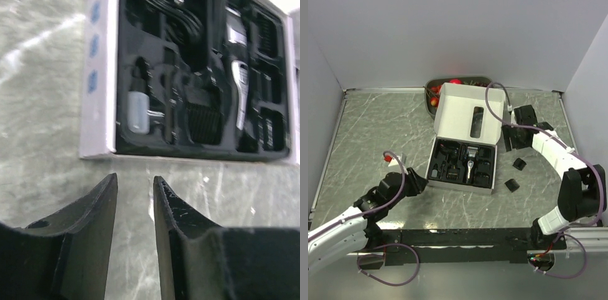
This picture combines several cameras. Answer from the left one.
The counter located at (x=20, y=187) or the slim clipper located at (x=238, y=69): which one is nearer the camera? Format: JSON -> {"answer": "counter"}
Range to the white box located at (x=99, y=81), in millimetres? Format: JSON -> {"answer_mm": 180}
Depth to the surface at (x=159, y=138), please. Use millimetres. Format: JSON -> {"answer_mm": 198}
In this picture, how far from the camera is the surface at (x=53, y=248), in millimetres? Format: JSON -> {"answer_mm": 47}
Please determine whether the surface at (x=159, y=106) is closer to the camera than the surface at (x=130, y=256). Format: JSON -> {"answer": true}
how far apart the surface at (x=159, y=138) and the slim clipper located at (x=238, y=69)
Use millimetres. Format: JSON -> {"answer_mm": 144}
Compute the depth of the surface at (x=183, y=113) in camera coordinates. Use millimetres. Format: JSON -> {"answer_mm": 216}
